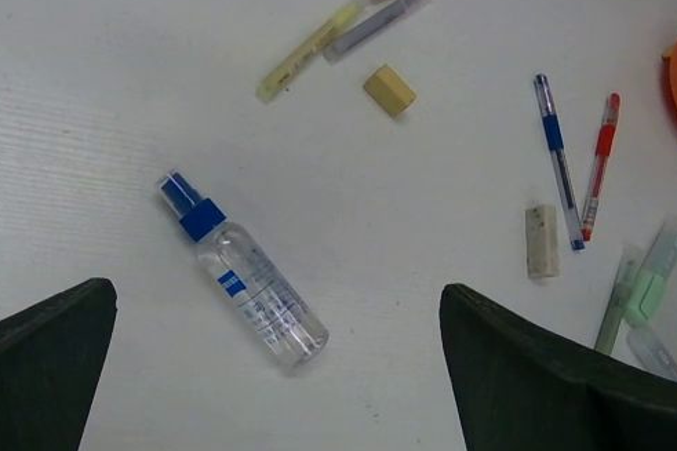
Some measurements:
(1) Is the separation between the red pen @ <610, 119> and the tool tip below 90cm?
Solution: yes
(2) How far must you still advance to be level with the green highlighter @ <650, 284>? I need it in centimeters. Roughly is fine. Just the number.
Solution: 16
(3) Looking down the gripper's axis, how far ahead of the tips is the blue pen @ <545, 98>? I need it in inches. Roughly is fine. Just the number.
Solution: 11
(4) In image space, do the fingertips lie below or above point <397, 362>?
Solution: above
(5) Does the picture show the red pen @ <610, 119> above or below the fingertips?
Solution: above
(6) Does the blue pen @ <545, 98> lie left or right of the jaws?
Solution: right
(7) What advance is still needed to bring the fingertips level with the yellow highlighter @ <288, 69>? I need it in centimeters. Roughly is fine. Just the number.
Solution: 22
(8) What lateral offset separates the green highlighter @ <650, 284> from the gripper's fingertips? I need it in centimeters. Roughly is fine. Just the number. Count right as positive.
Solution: +30
